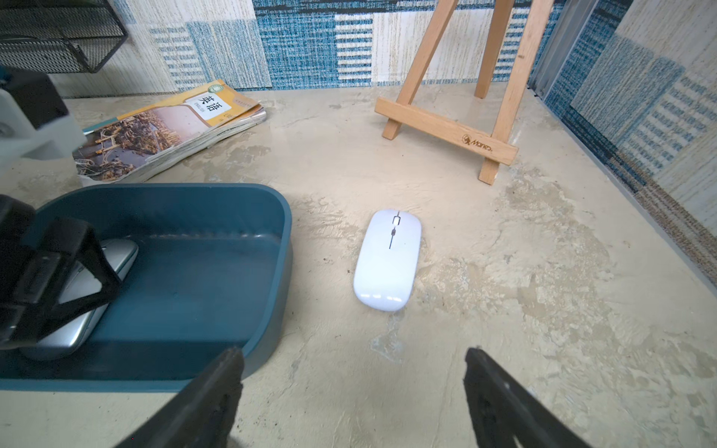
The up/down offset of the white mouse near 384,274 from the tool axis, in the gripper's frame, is 61 mm down.
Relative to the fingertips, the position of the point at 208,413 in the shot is lower.
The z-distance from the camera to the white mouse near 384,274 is 239 mm.
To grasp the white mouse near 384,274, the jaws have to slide right.
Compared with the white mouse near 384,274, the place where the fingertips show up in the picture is lower.
